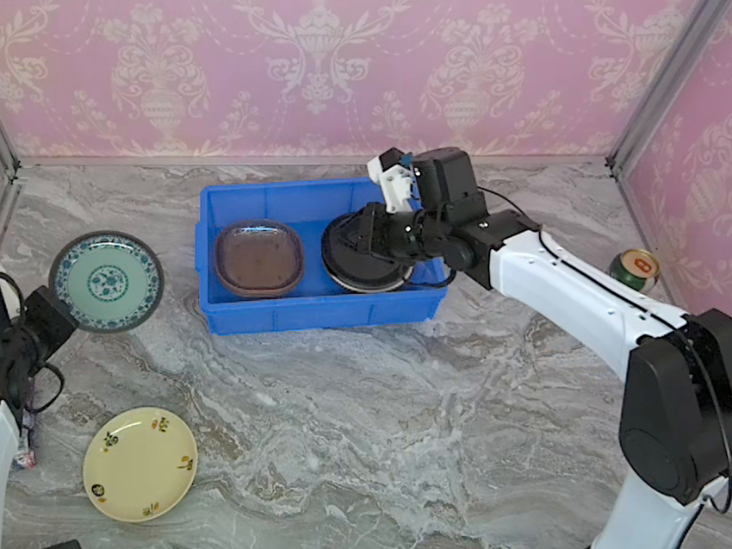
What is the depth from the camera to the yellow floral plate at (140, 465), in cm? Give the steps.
Edges: (140, 406), (140, 524)
Physical span ≈ 15.3 cm
Apparent span = 524 - 406 = 118 px
Focal length ≈ 640 px
Depth = focal length * physical span / apparent span = 640 * 15.3 / 118 = 83.0 cm
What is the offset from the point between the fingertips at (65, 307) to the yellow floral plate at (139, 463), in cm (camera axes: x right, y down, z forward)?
9.3, 21.5, 2.4
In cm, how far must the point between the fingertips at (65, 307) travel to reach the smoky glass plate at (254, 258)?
32.7
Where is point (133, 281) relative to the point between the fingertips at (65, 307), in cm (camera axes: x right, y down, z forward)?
7.9, -2.9, 5.1
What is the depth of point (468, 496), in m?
0.845
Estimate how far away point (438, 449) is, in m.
0.884
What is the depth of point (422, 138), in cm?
123.8
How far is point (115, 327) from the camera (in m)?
0.850
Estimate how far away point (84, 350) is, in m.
0.984
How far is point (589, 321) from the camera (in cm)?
55.5
